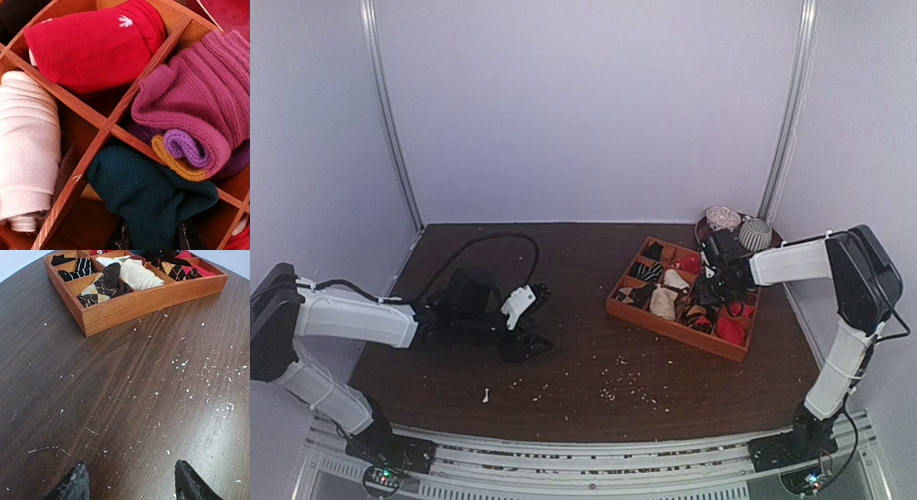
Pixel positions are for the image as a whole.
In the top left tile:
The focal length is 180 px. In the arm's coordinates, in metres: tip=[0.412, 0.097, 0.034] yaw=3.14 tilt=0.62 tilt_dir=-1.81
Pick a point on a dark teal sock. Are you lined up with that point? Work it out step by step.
Dark teal sock: at (149, 192)
Where the gripper would land if it went straight down: (154, 218)
Gap right in the picture ≈ -0.006 m
Gap up in the picture ≈ 0.020 m
Picture right, in the arm's axes = (cos(yaw), sin(yaw)) = (cos(3.14), sin(3.14)) = (-1.000, 0.002)
Picture up, in the arm's axes = (-sin(yaw), cos(yaw)) = (-0.002, -1.000)
Move = gap right * picture right + gap up * picture up = -0.006 * (-1.000, 0.002) + 0.020 * (-0.002, -1.000) = (0.006, -0.020) m
Goal = tip + move = (0.412, 0.097) + (0.006, -0.020) = (0.418, 0.077) m
Length of the move = sqrt(0.006^2 + (-0.020)^2) = 0.021 m
Lined up (within 0.02 m)? 0.021 >= 0.02, so no
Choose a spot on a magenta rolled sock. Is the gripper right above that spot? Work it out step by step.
Magenta rolled sock: at (217, 98)
Where the gripper would land if it went straight down: (154, 218)
Gap right in the picture ≈ 0.027 m
Gap up in the picture ≈ 0.062 m
Picture right, in the arm's axes = (cos(yaw), sin(yaw)) = (cos(3.14), sin(3.14)) = (-1.000, 0.002)
Picture up, in the arm's axes = (-sin(yaw), cos(yaw)) = (-0.002, -1.000)
Move = gap right * picture right + gap up * picture up = 0.027 * (-1.000, 0.002) + 0.062 * (-0.002, -1.000) = (-0.027, -0.062) m
Goal = tip + move = (0.412, 0.097) + (-0.027, -0.062) = (0.385, 0.035) m
Length of the move = sqrt((-0.027)^2 + (-0.062)^2) = 0.068 m
Lined up (within 0.02 m)? 0.068 >= 0.02, so no
